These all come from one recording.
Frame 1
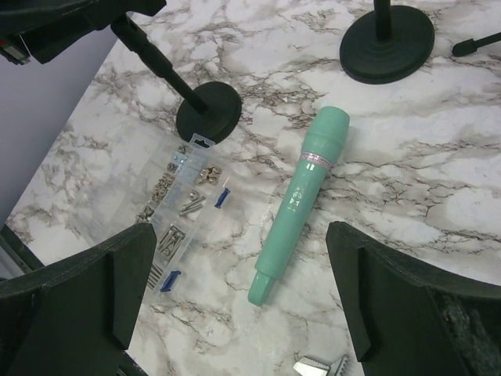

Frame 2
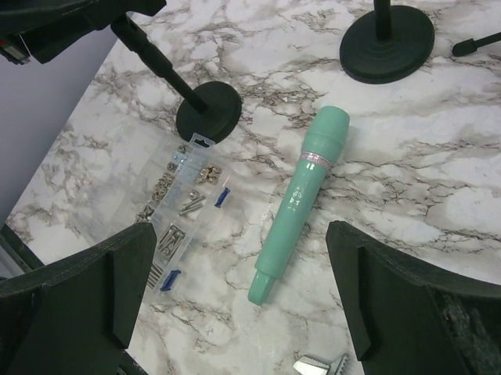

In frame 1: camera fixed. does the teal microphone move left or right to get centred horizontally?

Left.

